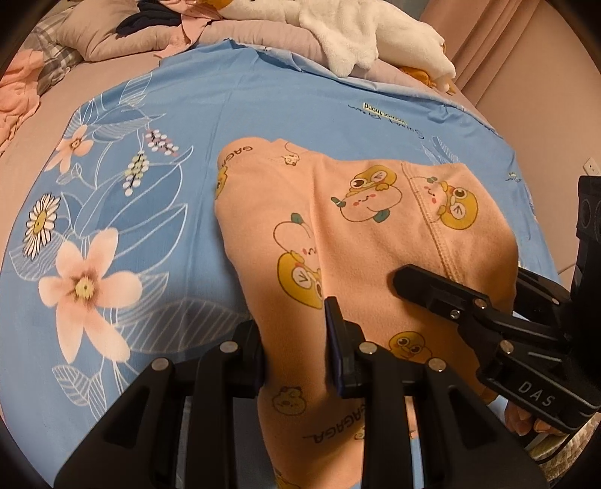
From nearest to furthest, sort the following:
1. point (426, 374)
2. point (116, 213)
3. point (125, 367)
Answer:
point (426, 374) < point (125, 367) < point (116, 213)

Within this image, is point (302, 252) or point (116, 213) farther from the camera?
point (116, 213)

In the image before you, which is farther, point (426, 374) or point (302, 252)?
point (302, 252)

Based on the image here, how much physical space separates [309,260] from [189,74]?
361mm

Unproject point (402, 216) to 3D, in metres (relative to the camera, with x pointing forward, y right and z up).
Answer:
(0.124, 0.059, 0.018)

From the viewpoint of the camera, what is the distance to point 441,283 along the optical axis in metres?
0.095

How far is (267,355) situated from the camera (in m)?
0.082

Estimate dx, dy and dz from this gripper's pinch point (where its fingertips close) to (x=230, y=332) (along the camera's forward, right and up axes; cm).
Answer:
(0.2, -4.4, -1.9)

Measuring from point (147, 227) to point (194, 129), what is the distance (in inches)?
5.16

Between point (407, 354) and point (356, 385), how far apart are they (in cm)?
5.9

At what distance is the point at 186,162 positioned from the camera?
18.9 cm

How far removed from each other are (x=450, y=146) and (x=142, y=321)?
0.609 metres

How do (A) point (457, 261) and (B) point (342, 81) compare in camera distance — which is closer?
(A) point (457, 261)

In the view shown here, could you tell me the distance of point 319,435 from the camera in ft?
0.234

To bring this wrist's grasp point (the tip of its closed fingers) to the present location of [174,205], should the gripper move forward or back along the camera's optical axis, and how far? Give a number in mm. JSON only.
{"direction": "forward", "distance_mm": 33}

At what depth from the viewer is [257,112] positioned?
25.7 centimetres

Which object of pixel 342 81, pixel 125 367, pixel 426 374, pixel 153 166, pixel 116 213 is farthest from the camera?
pixel 342 81

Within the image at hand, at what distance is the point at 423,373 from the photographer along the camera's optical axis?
0.064 metres

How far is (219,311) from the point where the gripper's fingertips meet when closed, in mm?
53

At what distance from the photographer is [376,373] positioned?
0.063 metres

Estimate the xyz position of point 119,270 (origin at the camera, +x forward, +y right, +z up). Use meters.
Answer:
(0.126, -0.129, -0.017)

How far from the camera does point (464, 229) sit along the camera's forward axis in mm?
110

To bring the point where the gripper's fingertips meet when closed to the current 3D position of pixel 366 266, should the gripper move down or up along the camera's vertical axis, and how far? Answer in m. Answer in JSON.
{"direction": "up", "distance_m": 0.024}

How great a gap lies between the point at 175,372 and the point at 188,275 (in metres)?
0.089

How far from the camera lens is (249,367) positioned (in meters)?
0.071

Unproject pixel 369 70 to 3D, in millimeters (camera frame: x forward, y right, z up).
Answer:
(390, 153, 393)

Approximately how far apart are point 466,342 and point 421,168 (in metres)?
0.116
